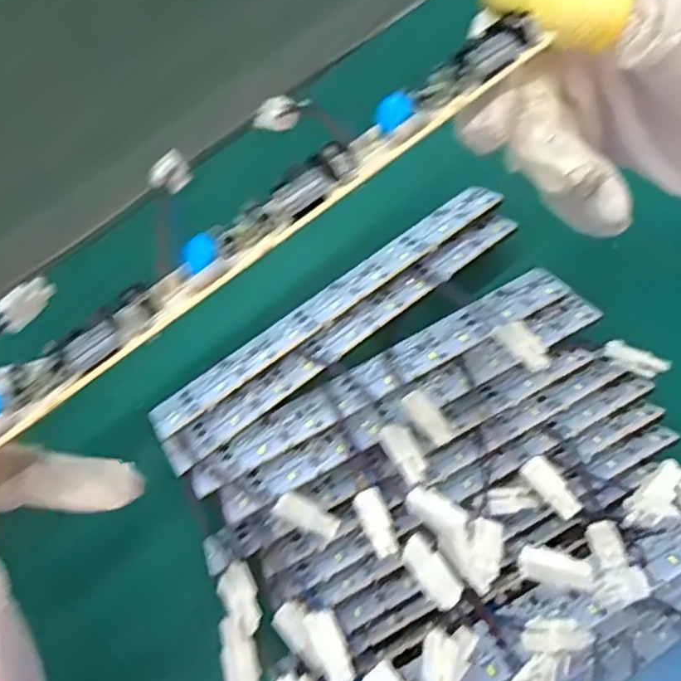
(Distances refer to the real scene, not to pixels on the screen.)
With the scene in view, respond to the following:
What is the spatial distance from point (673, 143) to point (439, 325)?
0.13 metres

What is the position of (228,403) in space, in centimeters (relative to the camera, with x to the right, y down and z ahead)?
(-5.2, 2.9, 30.8)

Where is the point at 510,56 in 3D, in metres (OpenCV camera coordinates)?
(0.046, -0.076, 0.177)

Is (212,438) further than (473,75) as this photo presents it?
Yes

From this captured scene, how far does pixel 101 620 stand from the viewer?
34.3cm

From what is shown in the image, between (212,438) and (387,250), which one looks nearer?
(212,438)

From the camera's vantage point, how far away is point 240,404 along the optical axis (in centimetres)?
30.5

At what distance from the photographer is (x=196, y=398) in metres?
0.30

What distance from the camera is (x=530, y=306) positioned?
1.026 ft

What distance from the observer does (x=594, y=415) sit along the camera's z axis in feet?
1.01

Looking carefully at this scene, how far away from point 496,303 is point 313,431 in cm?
10.8

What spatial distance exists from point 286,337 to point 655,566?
0.603 ft

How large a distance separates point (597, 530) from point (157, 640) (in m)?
0.23

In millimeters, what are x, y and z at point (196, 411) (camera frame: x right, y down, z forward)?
(-64, 32, 296)

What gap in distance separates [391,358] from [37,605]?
0.21 metres

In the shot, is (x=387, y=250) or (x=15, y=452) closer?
(x=15, y=452)

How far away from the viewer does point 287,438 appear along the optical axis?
0.30 metres

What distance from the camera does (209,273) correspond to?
165mm

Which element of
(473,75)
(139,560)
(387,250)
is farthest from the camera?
(139,560)

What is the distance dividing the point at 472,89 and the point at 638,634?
0.809ft

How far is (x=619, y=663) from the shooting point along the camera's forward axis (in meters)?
0.29

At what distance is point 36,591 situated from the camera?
0.32m

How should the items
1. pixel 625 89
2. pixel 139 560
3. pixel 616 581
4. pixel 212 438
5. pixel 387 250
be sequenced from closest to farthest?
pixel 625 89 → pixel 616 581 → pixel 212 438 → pixel 387 250 → pixel 139 560
